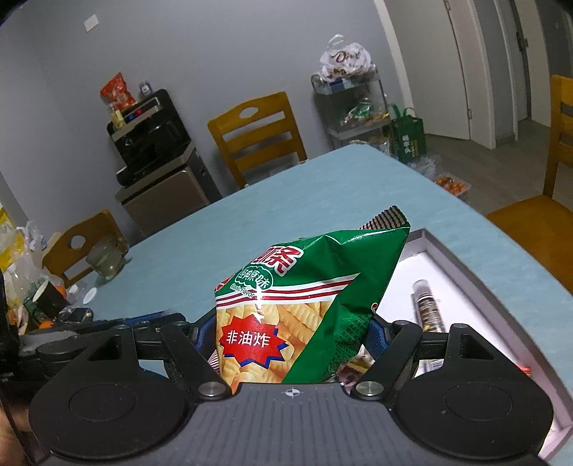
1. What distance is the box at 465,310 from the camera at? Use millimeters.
The distance from the camera to the box at 465,310 is 230 mm.
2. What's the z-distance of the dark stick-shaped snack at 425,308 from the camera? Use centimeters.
The estimated depth of the dark stick-shaped snack at 425,308 from the camera is 23.3 cm.
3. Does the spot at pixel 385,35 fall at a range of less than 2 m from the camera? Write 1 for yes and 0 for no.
1
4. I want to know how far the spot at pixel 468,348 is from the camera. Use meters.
The estimated depth of the spot at pixel 468,348 from the camera is 0.071 m.
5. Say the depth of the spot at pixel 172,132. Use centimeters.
The distance between the lens and the spot at pixel 172,132 is 115.9 cm.
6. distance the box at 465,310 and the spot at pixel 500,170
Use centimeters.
The distance separating the box at 465,310 and the spot at pixel 500,170 is roughly 193.8 cm.
